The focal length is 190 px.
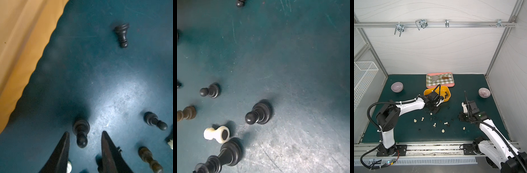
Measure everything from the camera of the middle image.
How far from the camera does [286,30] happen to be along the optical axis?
0.190 meters

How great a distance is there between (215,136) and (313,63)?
129mm

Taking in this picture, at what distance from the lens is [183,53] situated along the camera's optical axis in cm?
24.3

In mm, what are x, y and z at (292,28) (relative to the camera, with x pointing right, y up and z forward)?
(28, 53, 187)

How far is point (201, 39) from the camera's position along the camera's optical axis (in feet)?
0.759

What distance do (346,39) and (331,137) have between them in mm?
84

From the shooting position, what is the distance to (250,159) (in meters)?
0.212

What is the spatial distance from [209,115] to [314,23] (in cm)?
15.5

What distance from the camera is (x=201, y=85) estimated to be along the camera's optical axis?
235 millimetres

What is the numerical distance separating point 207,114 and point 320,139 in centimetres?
13.4

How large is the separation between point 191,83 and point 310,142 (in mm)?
158

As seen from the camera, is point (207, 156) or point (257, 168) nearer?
point (257, 168)

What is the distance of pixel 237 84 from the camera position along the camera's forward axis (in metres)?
0.214

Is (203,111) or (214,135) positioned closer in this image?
(214,135)

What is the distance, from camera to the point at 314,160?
7.29 inches

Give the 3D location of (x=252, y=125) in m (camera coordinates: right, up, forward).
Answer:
(-0.012, -0.040, 0.209)

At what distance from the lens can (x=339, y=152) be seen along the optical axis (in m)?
0.176

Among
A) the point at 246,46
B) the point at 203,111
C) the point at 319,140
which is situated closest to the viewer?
the point at 319,140

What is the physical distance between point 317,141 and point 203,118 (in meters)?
0.138

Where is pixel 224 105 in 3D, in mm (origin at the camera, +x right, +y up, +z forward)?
(-47, -21, 222)

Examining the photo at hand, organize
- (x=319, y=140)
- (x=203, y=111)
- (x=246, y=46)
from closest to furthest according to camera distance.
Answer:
(x=319, y=140)
(x=246, y=46)
(x=203, y=111)

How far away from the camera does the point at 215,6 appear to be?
0.725ft
